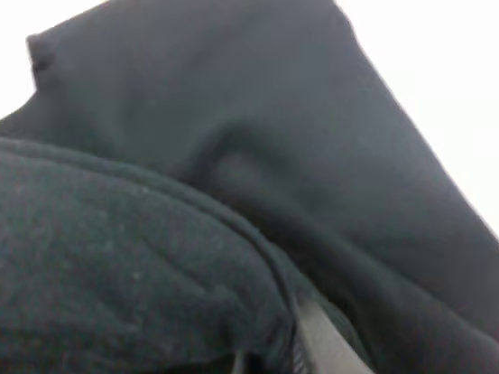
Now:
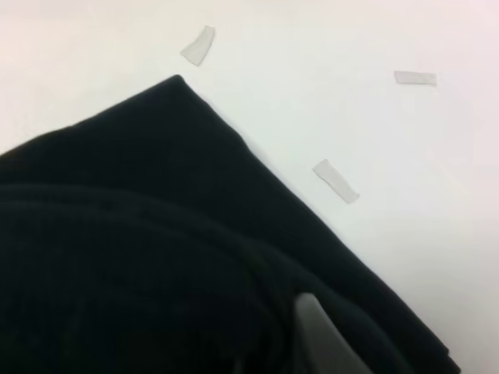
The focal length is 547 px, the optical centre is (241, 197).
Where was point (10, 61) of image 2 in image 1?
out of view
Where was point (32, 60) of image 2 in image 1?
out of view
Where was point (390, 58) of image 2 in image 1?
out of view
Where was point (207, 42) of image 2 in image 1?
out of view
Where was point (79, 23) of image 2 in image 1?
out of view
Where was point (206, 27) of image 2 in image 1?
out of view
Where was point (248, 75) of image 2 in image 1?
out of view
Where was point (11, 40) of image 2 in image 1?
out of view
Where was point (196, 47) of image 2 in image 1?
out of view
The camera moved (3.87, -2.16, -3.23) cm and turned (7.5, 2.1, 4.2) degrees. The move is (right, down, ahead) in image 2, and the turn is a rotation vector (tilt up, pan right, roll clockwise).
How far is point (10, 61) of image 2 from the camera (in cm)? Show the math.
Same point in image 1: out of view, so can't triangulate
Depth by eye ≈ 30.7 cm
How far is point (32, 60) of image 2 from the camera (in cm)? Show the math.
Same point in image 1: out of view, so can't triangulate
Depth by eye ≈ 31.0 cm
